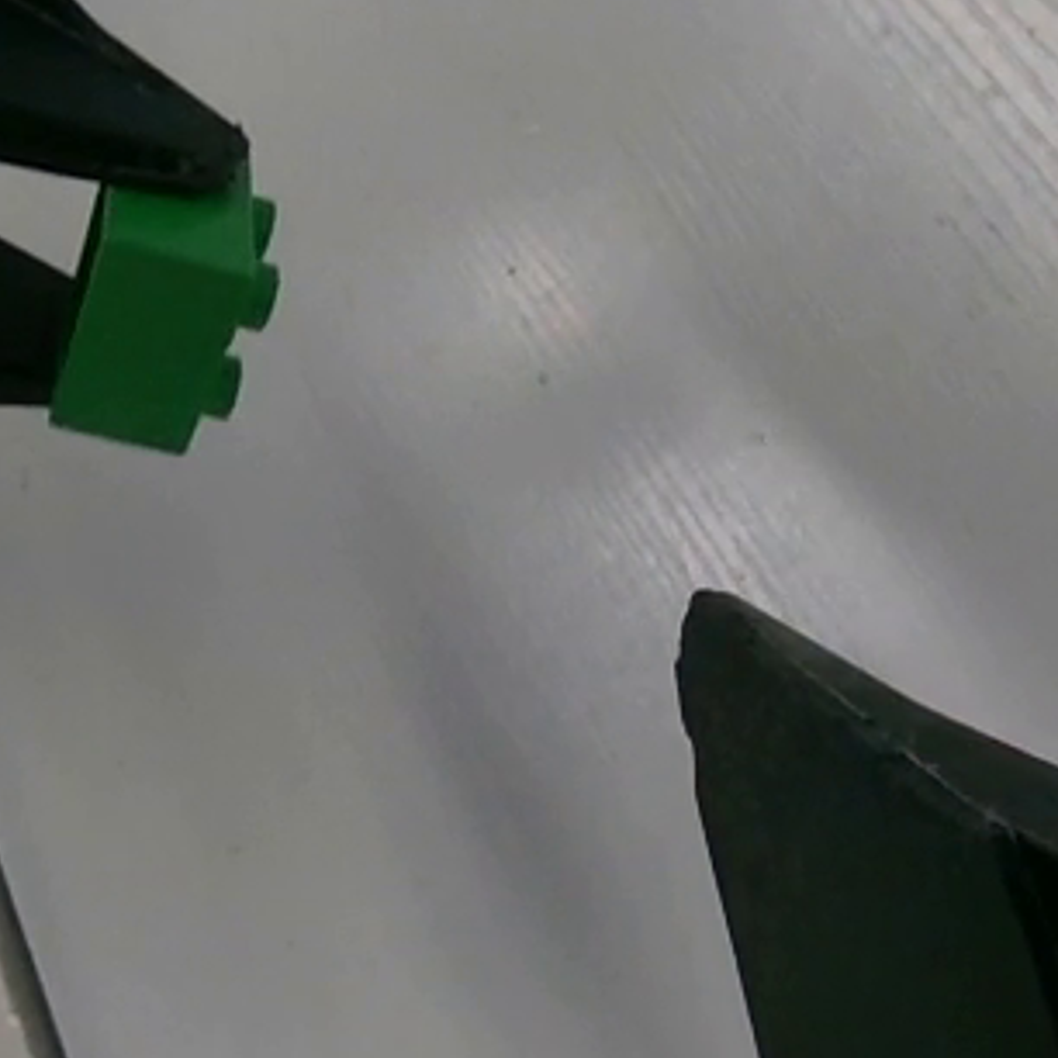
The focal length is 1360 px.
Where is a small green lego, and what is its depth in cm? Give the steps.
Location: (178, 274)
Edges: (144, 443), (196, 199)
Span in the image = √((196 - 144)² + (443 - 199)²) = 249 px
True span ≈ 3.3 cm
Depth = focal length · true span / span in the image = 1360 · 3.3 / 249 = 18.0 cm
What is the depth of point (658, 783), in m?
0.343
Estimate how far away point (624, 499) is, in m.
0.357
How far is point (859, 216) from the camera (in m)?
0.325
